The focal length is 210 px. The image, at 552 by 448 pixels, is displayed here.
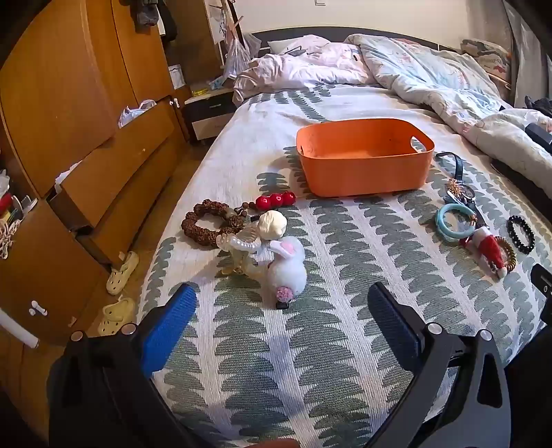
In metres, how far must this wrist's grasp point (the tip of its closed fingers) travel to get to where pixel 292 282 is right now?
0.04

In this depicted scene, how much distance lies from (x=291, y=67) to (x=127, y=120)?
0.84 meters

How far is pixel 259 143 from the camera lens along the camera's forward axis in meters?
0.45

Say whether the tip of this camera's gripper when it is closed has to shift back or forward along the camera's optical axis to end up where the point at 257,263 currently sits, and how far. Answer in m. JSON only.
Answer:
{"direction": "forward", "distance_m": 0.081}

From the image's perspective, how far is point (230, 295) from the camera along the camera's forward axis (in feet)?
0.64

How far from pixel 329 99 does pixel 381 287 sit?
80.3cm

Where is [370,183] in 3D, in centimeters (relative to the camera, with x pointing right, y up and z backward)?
(12.2, 5.4, -25.8)

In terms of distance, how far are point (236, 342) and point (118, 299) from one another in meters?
0.92

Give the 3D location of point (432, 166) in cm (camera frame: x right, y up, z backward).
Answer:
(26.4, 9.9, -28.3)

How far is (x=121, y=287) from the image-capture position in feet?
2.47

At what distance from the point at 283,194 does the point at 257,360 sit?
0.21 metres

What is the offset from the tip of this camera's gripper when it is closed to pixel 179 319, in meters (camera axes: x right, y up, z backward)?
(-0.047, -0.011, 0.043)

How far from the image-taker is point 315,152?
0.37 meters

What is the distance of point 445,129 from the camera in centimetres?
41.7

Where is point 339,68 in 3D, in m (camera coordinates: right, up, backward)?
(0.332, 0.831, -0.869)

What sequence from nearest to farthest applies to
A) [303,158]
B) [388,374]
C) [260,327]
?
[388,374]
[260,327]
[303,158]

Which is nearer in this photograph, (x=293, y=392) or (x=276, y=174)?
(x=293, y=392)

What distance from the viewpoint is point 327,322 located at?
16.4 centimetres

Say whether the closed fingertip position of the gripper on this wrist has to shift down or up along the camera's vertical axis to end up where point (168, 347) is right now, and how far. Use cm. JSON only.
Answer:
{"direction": "down", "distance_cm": 1.9}

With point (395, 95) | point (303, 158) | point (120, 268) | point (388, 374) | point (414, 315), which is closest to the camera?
point (414, 315)

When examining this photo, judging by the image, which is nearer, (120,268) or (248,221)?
(248,221)

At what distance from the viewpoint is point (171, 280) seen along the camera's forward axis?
0.23 meters

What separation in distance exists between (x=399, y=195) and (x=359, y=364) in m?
0.24

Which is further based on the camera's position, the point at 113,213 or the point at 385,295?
the point at 113,213

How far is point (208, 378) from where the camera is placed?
138 mm

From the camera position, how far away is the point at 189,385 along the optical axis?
0.13 meters

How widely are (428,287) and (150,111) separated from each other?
1.25 metres
